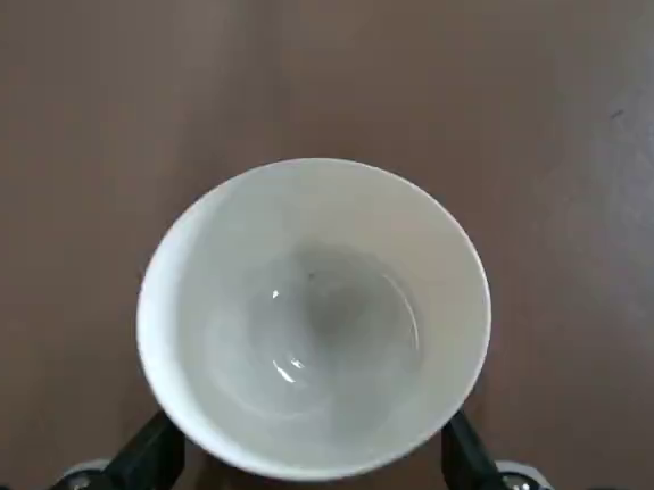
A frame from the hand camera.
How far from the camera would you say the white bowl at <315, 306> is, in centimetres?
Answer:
about 19.0 cm
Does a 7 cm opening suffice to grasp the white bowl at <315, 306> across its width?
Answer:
no
